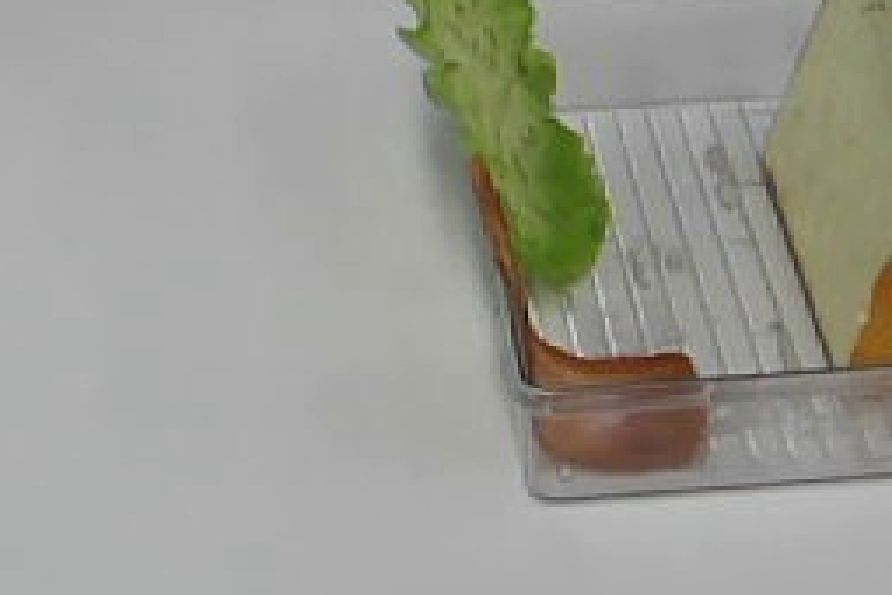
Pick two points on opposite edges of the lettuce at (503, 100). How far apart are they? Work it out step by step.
Real size ≈ 3.3 cm
Opposite edges: (461, 120), (556, 76)
Apparent size = √((556 − 461)² + (120 − 76)²) = 105 px
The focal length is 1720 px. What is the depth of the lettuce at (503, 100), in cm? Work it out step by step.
Distance from the camera = focal length × real size ÷ apparent size = 1720 × 3.3 ÷ 105 = 54.1 cm
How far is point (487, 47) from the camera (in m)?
0.534
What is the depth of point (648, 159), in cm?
58.5
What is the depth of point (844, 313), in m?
0.505
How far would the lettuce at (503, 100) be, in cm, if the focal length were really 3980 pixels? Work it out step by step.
Distance from the camera = focal length × real size ÷ apparent size = 3980 × 3.3 ÷ 105 = 125.1 cm
